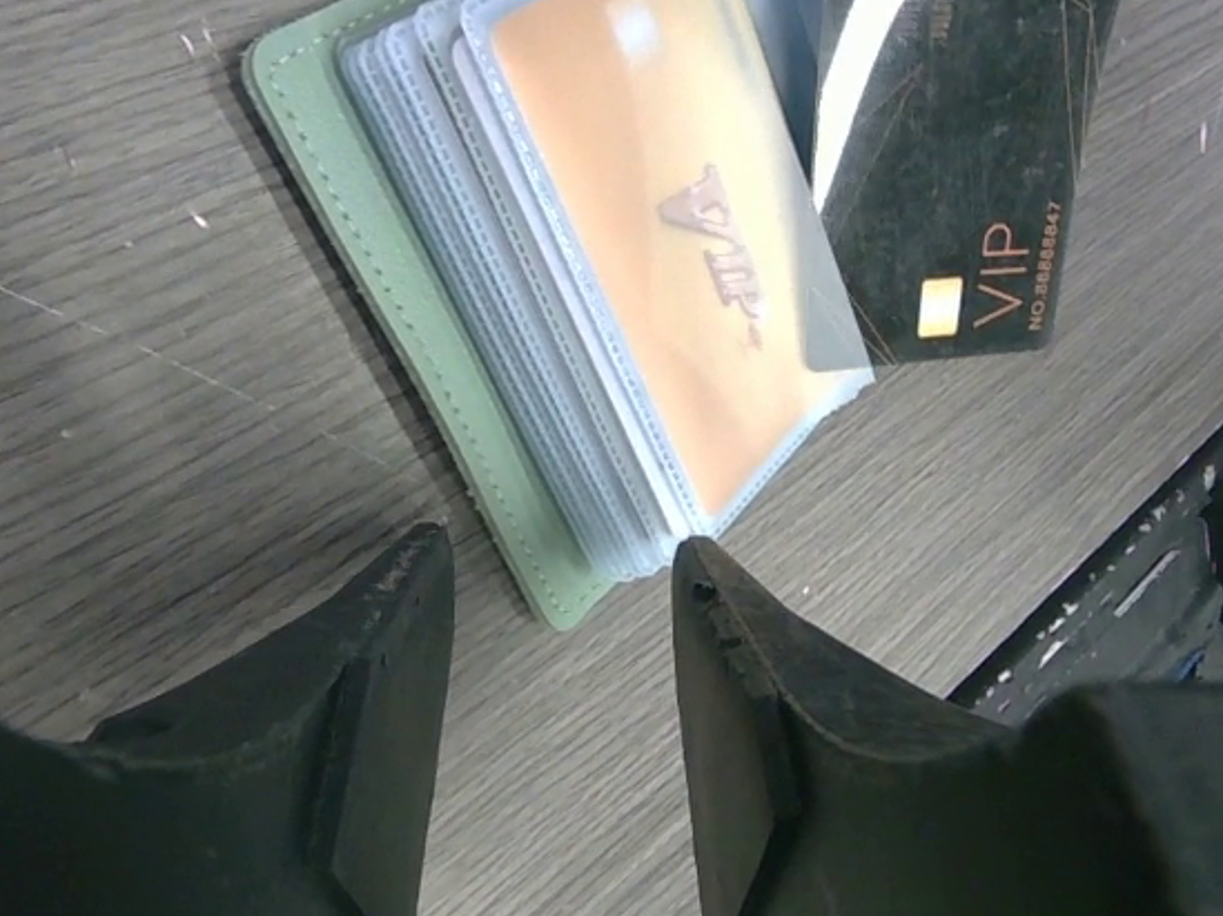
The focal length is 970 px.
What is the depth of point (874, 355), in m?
0.188
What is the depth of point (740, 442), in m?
0.164
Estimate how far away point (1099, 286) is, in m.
0.260
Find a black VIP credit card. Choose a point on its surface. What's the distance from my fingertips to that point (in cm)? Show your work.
Where the fingertips would meet: at (558, 552), depth ~ 14.9 cm
Black VIP credit card: at (959, 85), depth ~ 16.8 cm
Ahead = object depth - fingertip depth = 16.8 - 14.9 = 1.9 cm
Right of the fingertips ~ 7.0 cm
Down from the fingertips ~ -7.9 cm
Total distance = sqrt(ahead**2 + right**2 + down**2) = sqrt(1.9**2 + 7.0**2 + (-7.9)**2) = 10.7 cm
